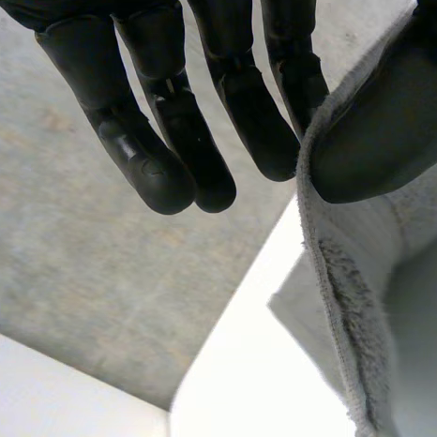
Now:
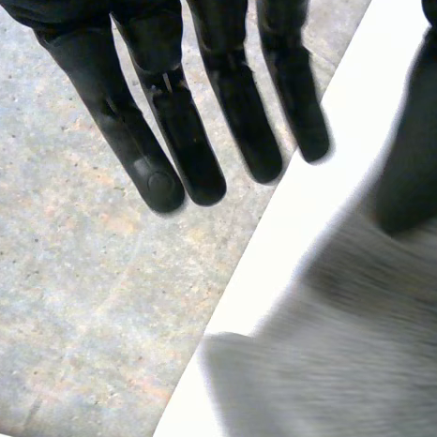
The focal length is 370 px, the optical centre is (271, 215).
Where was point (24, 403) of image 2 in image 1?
[96, 355]
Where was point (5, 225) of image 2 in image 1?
[97, 234]
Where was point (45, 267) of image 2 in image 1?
[119, 264]
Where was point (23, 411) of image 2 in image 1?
[95, 360]
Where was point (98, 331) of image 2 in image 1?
[148, 311]
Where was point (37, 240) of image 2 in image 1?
[115, 245]
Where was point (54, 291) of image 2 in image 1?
[123, 281]
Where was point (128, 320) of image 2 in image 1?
[168, 305]
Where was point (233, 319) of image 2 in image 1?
[242, 308]
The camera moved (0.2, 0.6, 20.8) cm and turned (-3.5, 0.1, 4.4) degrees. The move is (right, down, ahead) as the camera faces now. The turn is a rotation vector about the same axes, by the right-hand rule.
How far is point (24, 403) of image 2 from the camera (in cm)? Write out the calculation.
Match in image 1: (96, 355)
Lens distortion: small
Without the rotation = (96, 355) rotated by (3.5, -0.1, -4.4) degrees = (109, 342)
Parallax in x = 109 - 24 = 85 px
Pixels from centre = 109 - 271 = -162 px
Depth = (focal length * move right - pixels from centre * move ahead) / parallax = (370 * 0.2 - (-162) * 20.8) / 85 = (74 - (-3369.6)) / 85 = 3443.6 / 85 = 40.5 cm
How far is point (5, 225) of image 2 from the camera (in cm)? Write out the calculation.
Match in image 1: (97, 234)
Lens distortion: small
Without the rotation = (97, 234) rotated by (3.5, -0.1, -4.4) degrees = (98, 225)
Parallax in x = 98 - 5 = 93 px
Pixels from centre = 98 - 271 = -173 px
Depth = (focal length * move right - pixels from centre * move ahead) / parallax = (370 * 0.2 - (-173) * 20.8) / 93 = (74 - (-3598.4)) / 93 = 3672.4 / 93 = 39.5 cm
